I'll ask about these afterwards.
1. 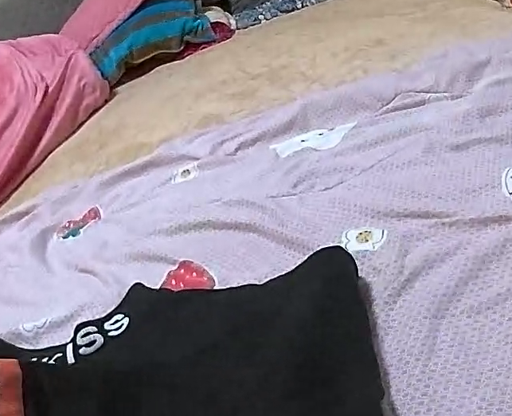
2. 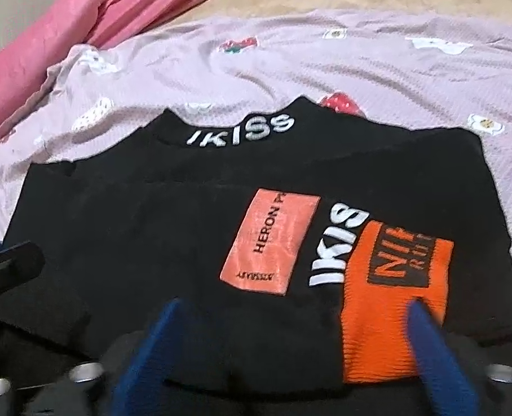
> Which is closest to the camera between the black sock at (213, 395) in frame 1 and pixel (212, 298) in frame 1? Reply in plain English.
Of the black sock at (213, 395) in frame 1 and pixel (212, 298) in frame 1, the one in front from the camera's view is the black sock at (213, 395) in frame 1.
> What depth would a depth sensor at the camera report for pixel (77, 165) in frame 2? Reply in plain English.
Pixel (77, 165) in frame 2 appears at a camera distance of 0.309 meters.
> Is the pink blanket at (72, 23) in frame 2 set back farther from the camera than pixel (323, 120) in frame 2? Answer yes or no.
yes
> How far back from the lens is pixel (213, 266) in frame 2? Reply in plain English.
From the lens, pixel (213, 266) in frame 2 is about 0.196 meters away.
